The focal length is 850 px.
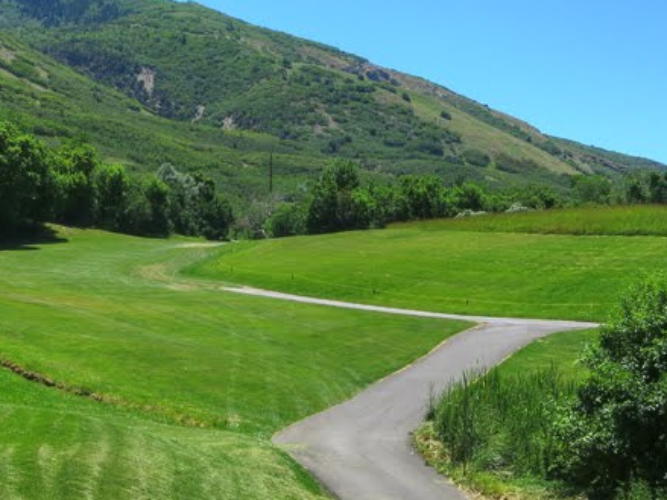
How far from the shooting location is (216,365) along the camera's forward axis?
122 feet

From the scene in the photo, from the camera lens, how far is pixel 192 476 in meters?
18.8

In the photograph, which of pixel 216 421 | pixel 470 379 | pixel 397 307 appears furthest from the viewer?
pixel 397 307

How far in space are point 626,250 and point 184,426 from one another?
5920 cm

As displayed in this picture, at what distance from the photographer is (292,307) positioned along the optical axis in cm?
5870

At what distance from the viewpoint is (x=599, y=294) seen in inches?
2527

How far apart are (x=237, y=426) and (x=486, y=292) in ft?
137

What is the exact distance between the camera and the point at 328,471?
79.2 ft

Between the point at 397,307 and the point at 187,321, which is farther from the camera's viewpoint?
the point at 397,307

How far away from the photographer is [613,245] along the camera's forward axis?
3177 inches

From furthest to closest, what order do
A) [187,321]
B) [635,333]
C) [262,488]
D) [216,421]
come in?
[187,321], [216,421], [635,333], [262,488]

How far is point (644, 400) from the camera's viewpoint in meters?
21.8

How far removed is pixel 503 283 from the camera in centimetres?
6971

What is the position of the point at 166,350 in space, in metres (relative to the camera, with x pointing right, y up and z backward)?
(-7.67, -4.60, -38.32)

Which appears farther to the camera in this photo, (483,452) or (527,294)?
(527,294)

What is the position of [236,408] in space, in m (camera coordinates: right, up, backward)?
(-3.64, -5.91, -31.21)

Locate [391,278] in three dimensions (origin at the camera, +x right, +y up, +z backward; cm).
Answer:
(500, -261, -7507)

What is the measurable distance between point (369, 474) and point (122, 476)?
916 centimetres

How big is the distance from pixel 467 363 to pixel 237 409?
15563mm

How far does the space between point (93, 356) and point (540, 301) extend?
125 feet

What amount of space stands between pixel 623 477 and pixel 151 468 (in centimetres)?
1227

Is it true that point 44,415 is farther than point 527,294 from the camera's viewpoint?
No

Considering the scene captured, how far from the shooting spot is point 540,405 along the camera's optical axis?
90.2ft
